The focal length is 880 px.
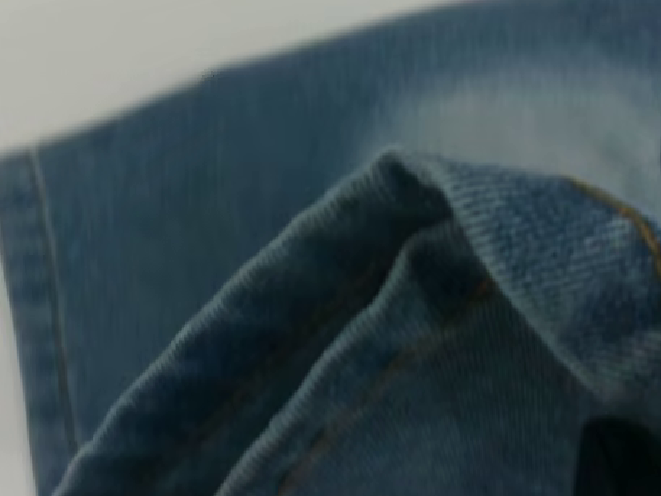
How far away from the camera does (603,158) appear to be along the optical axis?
318 millimetres

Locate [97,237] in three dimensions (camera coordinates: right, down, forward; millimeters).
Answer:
(-82, -3, 314)

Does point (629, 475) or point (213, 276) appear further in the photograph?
point (213, 276)

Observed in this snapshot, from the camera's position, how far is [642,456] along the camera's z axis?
11.2 cm

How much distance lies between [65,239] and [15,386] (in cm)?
5.4

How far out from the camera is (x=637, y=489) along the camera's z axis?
0.339 feet

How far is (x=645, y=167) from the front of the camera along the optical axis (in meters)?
0.32

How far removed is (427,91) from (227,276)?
103 mm

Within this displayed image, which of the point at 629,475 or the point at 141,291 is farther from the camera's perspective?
the point at 141,291

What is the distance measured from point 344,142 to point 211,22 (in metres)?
0.08

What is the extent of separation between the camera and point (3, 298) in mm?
310

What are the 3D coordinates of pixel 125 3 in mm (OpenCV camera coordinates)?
(-81, -97, 359)

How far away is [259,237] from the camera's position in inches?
12.36

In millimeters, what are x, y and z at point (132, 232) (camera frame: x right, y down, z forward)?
(-70, -6, 314)

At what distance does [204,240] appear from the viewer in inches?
12.33

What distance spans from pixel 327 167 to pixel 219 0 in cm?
9.1

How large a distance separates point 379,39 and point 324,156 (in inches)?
2.17

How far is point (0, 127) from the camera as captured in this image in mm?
335

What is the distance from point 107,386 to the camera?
0.969ft

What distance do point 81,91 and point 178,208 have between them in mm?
66
